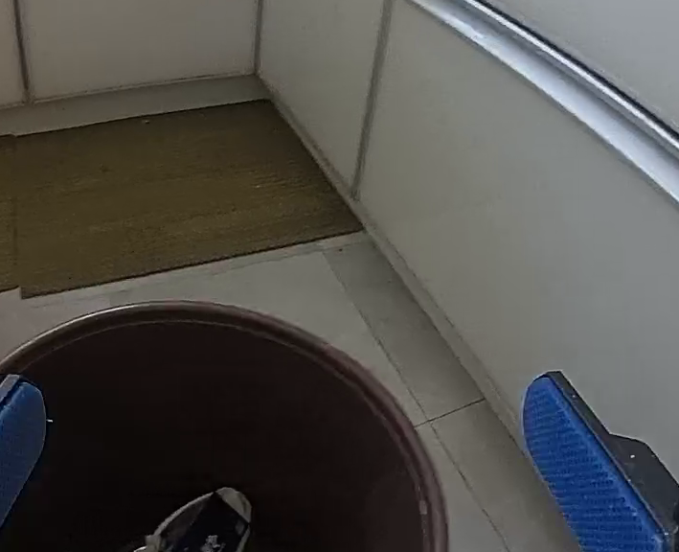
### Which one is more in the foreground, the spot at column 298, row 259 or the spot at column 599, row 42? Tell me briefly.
The spot at column 599, row 42.

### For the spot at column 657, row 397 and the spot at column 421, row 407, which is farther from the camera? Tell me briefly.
That's the spot at column 421, row 407.

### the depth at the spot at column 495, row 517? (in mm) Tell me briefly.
About 570 mm.

